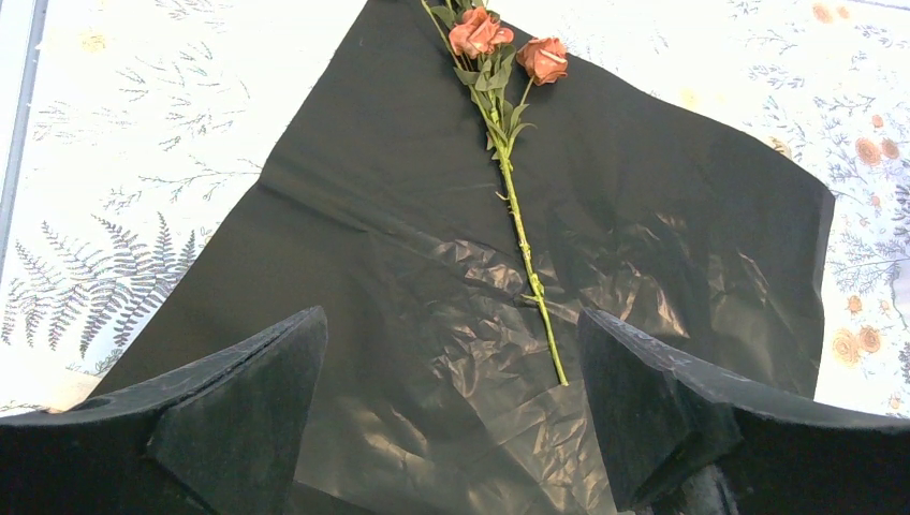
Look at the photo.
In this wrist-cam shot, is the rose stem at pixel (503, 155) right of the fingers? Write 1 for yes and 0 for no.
1

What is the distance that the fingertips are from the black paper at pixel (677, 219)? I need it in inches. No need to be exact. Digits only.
15

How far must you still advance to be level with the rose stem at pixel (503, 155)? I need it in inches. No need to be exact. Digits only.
10

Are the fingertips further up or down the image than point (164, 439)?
up

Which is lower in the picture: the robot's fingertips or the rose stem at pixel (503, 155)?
the robot's fingertips

